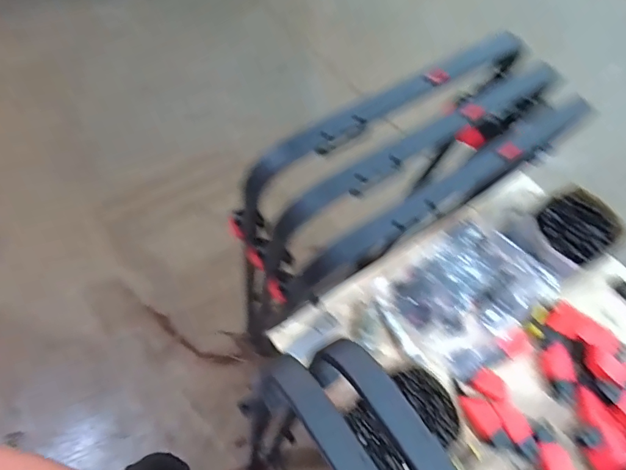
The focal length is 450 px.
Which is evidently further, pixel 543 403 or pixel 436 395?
pixel 543 403

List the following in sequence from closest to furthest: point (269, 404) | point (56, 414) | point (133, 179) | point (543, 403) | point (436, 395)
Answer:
point (269, 404)
point (436, 395)
point (543, 403)
point (56, 414)
point (133, 179)

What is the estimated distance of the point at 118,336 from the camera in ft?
4.945

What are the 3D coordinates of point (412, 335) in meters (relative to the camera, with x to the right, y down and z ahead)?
(0.165, 0.166, 0.737)

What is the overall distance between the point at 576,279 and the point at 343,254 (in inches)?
20.59

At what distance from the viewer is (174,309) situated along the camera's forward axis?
153.1 centimetres

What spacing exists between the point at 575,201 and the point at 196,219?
1.200m

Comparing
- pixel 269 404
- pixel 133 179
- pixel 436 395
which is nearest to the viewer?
pixel 269 404

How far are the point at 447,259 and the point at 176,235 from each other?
1064 millimetres

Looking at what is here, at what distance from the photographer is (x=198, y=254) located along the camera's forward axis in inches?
60.25

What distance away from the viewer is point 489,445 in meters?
0.654

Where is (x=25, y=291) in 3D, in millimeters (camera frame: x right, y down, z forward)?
(-977, 192, 1517)

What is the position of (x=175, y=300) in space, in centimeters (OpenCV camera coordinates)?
(-47.5, 22.6, 153.8)

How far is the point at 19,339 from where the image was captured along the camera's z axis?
1.465 metres

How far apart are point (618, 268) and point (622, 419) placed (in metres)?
0.263

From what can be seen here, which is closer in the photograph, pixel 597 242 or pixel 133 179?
pixel 597 242

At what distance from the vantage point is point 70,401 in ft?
4.664

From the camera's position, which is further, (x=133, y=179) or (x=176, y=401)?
(x=133, y=179)

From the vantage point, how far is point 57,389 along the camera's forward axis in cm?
143.5

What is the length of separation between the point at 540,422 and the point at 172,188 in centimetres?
140.7

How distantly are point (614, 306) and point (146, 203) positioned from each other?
1514mm

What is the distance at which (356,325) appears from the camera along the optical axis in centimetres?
72.8

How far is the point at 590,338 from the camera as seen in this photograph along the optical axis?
712mm
